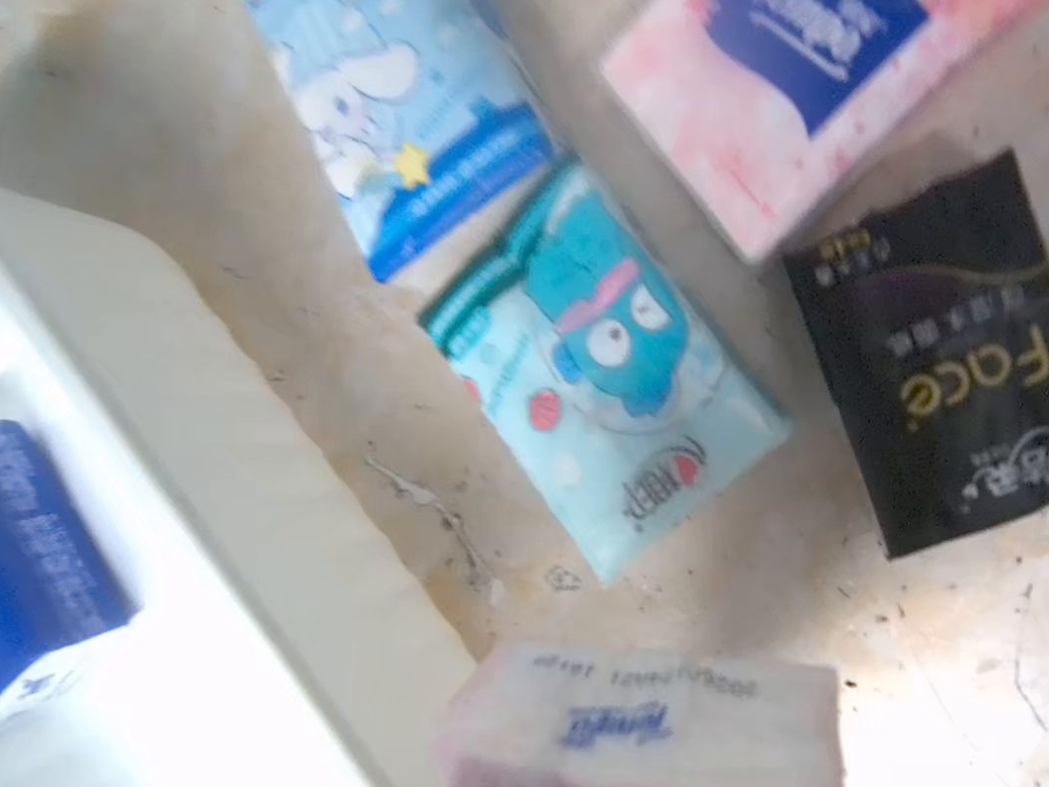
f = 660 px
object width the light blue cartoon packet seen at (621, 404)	4.7 cm
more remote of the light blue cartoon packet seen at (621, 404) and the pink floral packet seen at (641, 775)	the light blue cartoon packet
